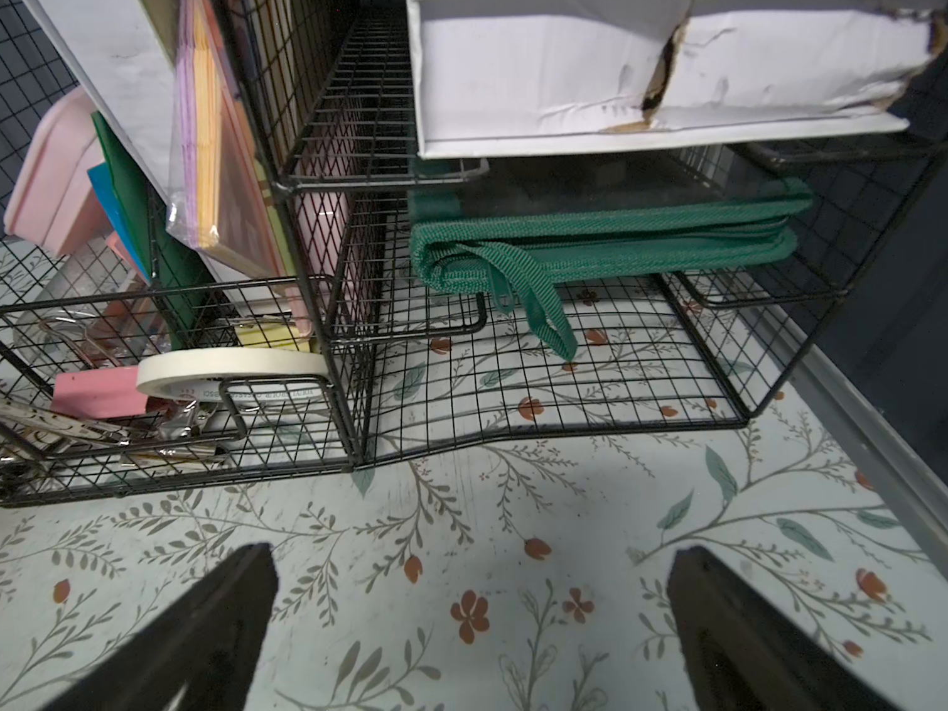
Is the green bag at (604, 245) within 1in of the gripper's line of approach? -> no
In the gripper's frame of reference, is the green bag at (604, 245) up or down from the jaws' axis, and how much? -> up: 0.038m
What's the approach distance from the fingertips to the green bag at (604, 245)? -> around 0.107m
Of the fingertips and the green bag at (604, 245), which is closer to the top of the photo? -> the green bag at (604, 245)
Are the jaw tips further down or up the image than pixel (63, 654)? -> up
